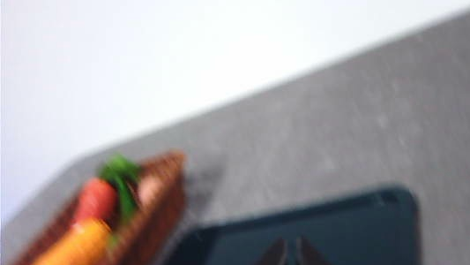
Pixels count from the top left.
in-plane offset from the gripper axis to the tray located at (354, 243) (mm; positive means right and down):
53, 117
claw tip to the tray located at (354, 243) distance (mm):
218
